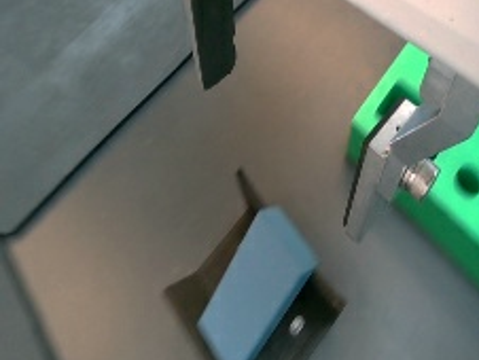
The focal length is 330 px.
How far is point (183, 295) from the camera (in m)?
0.304
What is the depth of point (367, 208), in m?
0.123
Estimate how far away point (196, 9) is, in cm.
14.2
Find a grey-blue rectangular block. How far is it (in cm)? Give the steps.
Pixel: (274, 261)
Edge pixels: (226, 275), (282, 313)
Size in pixels = √((282 - 226)² + (313 - 275)²) = 68 px
Real size ≈ 5.2 cm
Depth = focal length × real size / size in pixels = 330 × 5.2 / 68 = 25.2 cm
